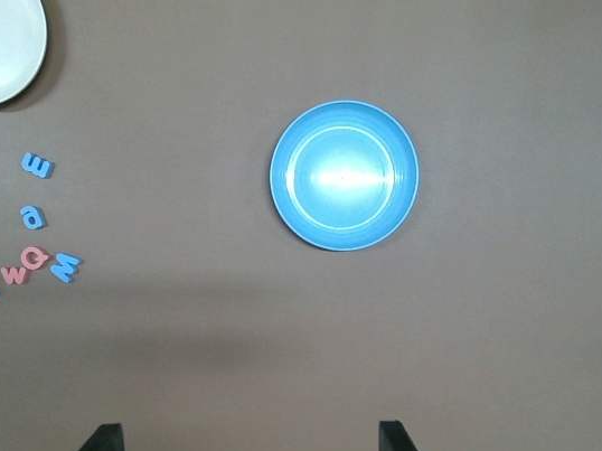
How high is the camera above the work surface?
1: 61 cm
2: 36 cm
1
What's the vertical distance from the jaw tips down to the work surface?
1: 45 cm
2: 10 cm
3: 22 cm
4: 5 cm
1
